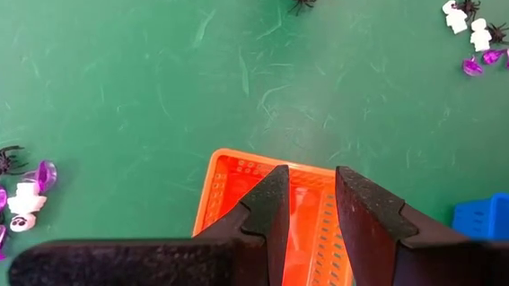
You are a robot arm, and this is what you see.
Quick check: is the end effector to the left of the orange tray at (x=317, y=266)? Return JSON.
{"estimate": true}
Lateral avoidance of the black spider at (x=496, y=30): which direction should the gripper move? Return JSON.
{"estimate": "left"}
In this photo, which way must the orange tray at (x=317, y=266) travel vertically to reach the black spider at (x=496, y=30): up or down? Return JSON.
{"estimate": "up"}
